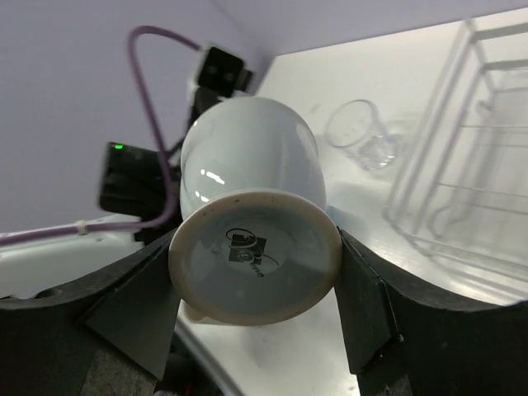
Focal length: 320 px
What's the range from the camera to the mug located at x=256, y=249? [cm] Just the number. 12.3
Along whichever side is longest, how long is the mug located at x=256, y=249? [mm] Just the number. 100
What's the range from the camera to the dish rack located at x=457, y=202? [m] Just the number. 0.416
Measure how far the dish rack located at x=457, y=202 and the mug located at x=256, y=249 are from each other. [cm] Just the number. 38.4
